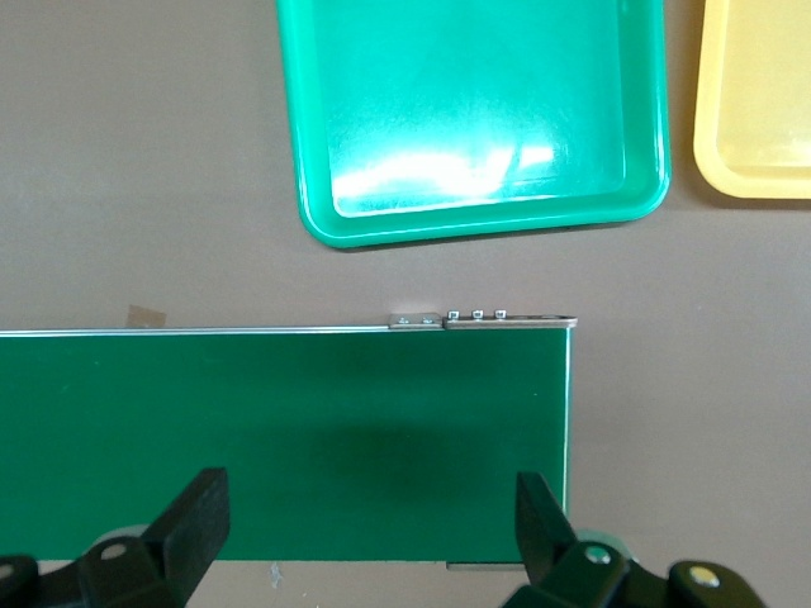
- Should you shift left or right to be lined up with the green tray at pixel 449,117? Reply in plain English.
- Right, as far as I can tell.
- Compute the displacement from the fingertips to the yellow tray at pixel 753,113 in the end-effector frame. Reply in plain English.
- To get to the yellow tray at pixel 753,113: 25.4 centimeters to the right, 17.3 centimeters up and 19.5 centimeters forward.
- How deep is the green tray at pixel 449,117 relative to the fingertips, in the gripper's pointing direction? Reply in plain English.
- Roughly 20.7 centimeters ahead of the tips.
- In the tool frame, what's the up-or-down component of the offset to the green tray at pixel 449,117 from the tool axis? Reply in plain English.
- Roughly 17.2 centimeters up.
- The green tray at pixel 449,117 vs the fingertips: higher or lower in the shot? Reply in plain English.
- In the shot, the green tray at pixel 449,117 appears higher than the fingertips.
